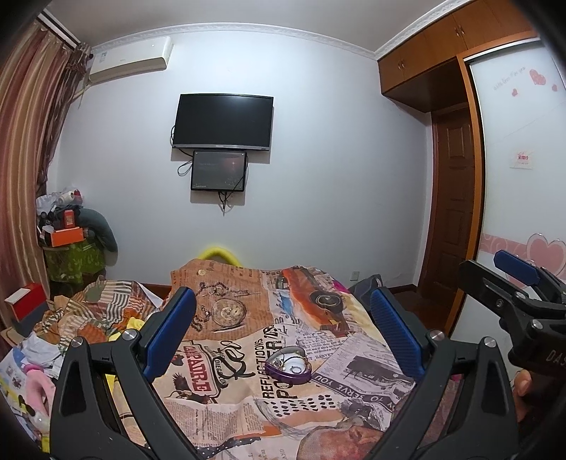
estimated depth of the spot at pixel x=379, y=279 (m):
1.74
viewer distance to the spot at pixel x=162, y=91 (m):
1.30
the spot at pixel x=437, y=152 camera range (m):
1.75
